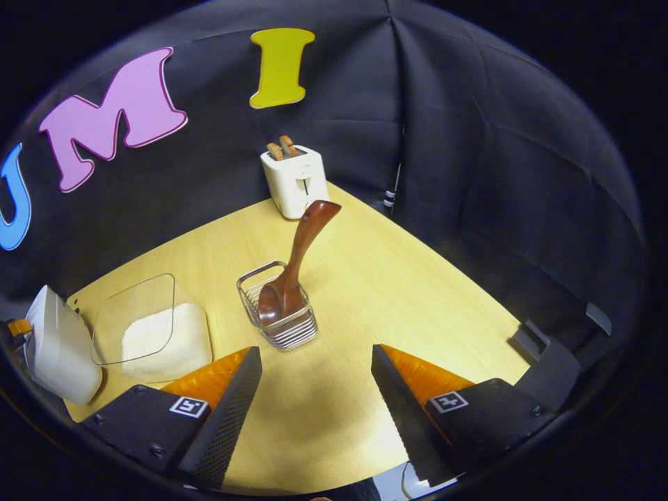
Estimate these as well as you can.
Input: From where the camera sits, does the wooden spoon @ x=296, y=261 lie nearer than the surface at x=445, y=266? Answer yes or no.
Output: Yes.
Input: From where the camera sits, does the surface at x=352, y=130 lie nearer than the white toaster @ x=296, y=177? Answer yes or no.
Output: No.
Input: From where the camera sits, does the surface at x=394, y=289 lie nearer than the surface at x=198, y=349? Answer yes or no.
Output: No.
Input: From where the camera sits, does the surface at x=373, y=236 lie nearer than the surface at x=337, y=124? Answer yes or no.
Output: Yes.
